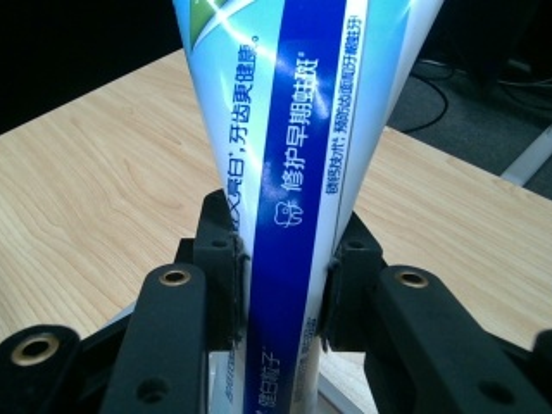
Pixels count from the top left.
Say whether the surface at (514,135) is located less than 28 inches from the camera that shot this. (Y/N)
N
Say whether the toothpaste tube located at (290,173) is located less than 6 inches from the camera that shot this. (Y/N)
Y
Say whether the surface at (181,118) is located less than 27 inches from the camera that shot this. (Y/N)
Y
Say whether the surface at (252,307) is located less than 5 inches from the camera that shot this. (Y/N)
Y
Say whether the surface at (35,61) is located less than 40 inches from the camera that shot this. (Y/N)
Y
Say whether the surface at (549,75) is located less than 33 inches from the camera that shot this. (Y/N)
N
